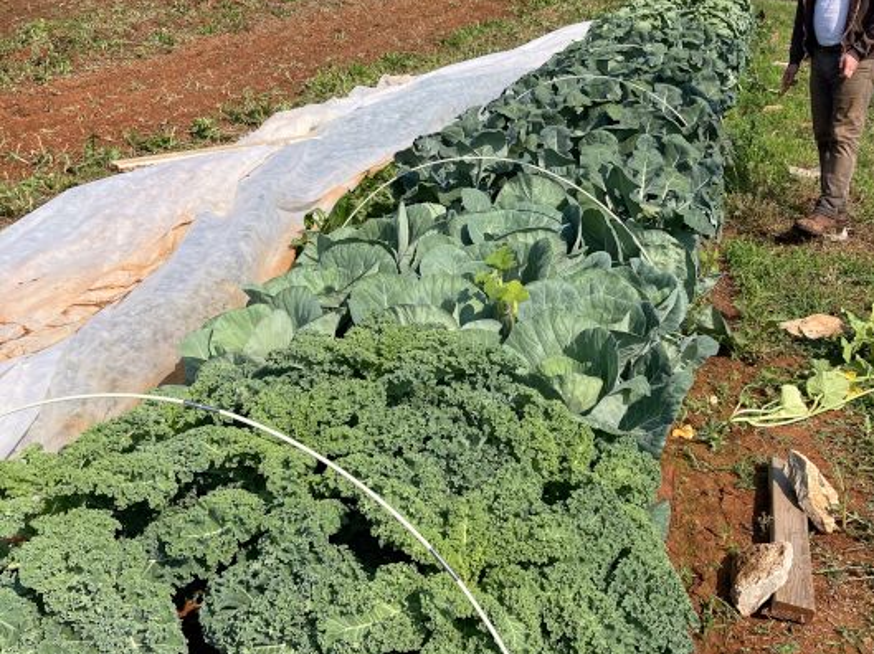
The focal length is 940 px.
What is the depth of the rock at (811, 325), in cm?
466.8
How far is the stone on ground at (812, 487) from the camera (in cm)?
336.1
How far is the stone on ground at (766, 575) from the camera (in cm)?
291.4
